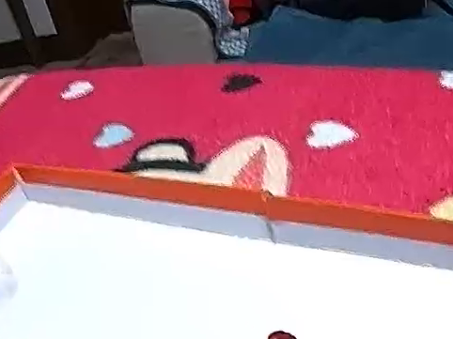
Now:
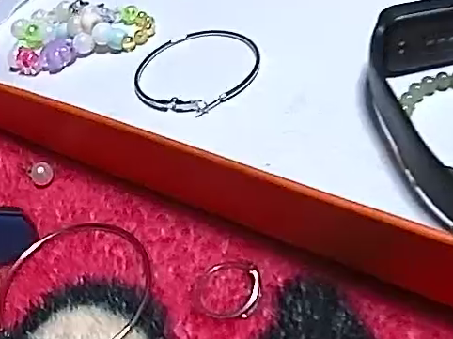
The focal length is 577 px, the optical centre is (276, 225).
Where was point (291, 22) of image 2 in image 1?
out of view
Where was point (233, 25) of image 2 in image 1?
out of view
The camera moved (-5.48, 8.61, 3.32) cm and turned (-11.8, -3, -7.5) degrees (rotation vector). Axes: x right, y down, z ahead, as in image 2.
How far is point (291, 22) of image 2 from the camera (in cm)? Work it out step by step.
Same point in image 1: out of view, so can't triangulate
Depth ≈ 22.6 cm
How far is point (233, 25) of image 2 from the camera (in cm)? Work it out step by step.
Same point in image 1: out of view, so can't triangulate
Depth ≈ 23.0 cm
